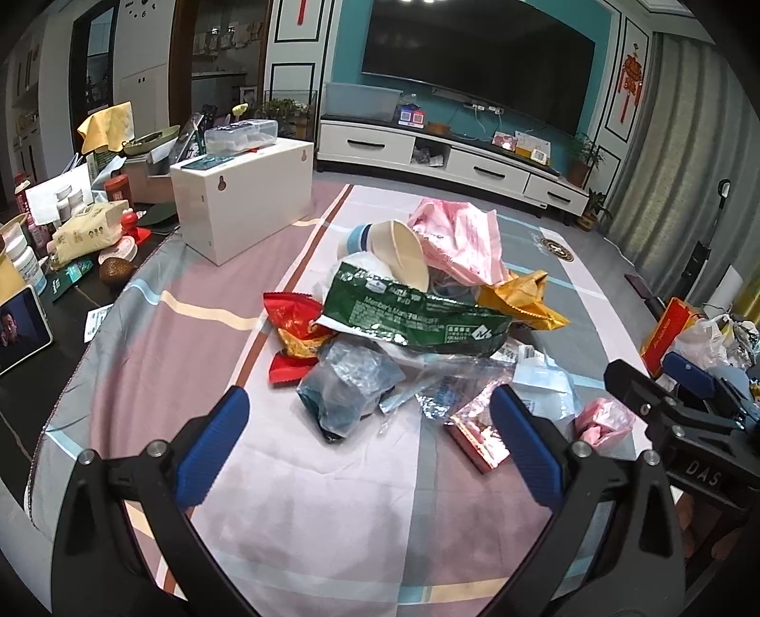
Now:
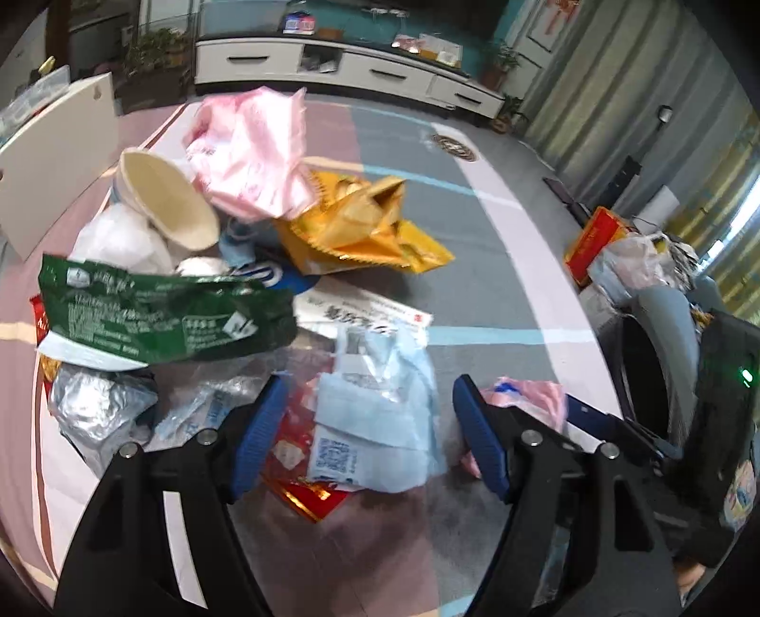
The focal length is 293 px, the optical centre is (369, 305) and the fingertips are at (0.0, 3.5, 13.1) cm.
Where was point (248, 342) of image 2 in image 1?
[471, 346]
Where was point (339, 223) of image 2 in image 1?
[519, 293]
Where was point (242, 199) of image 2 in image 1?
[471, 271]
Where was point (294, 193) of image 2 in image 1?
[497, 273]
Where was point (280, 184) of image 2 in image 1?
[488, 266]
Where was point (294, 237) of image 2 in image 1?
[494, 297]
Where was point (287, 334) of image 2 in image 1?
[496, 345]
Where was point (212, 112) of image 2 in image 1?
[433, 209]
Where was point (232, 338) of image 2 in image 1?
[472, 340]
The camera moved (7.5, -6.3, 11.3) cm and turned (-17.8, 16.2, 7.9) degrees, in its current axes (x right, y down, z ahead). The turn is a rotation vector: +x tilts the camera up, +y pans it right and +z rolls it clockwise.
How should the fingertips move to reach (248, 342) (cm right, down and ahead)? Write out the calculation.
In image 1: (471, 346)
Lens distortion: too large to triangulate
Estimated depth ≈ 11.5 cm
Right of the camera ≈ -5.1 cm
Down from the camera ≈ 1.5 cm
From the fingertips = (right, down, depth) − fingertips = (-5.1, 1.5, 11.5) − (0.0, 3.5, 13.1) = (-5.1, -2.0, -1.6) cm
Between the fingers? no
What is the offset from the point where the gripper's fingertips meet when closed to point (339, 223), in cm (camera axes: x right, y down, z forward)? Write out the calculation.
In image 1: (519, 293)
Lens distortion: too large to triangulate
Estimated depth ≈ 14.9 cm
Right of the camera = (x − centre x) × depth / focal length = (339 − 369) × 14.9 / 293 = -1.5 cm
Down from the camera = (y − centre y) × depth / focal length = (223 − 305) × 14.9 / 293 = -4.2 cm
From the fingertips = (right, down, depth) − fingertips = (-1.5, -4.2, 14.9) − (0.0, 3.5, 13.1) = (-1.5, -7.7, 1.8) cm
Between the fingers? no
